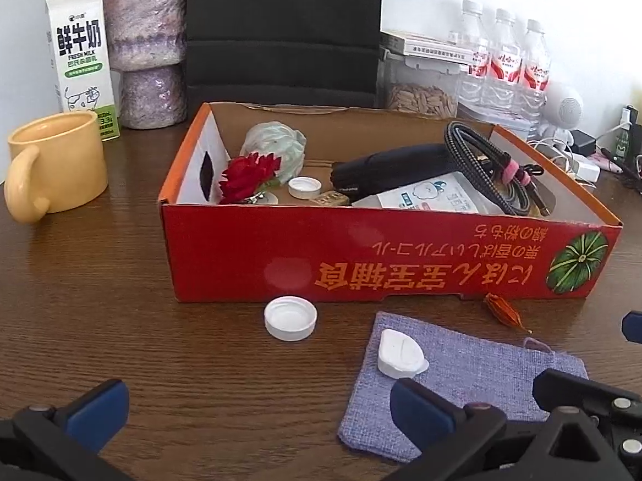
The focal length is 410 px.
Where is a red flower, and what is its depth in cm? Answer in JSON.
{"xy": [249, 172], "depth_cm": 31.5}
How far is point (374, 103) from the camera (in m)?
0.504
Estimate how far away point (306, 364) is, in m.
0.218
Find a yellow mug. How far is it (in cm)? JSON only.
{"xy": [59, 169], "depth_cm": 33.3}
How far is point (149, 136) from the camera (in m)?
0.527
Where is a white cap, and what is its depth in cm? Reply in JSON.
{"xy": [290, 318], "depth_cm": 23.4}
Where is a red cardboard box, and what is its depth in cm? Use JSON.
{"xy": [373, 265], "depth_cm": 23.5}
